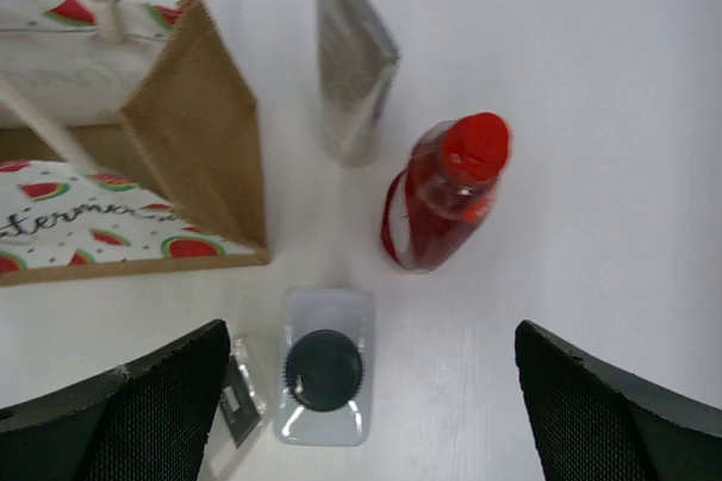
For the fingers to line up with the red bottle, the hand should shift 3.6 cm to the right.
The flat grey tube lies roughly 15.6 cm from the fingertips.
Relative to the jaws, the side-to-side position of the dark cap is 2.1 cm to the left.
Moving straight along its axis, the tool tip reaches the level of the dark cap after 1.1 cm.
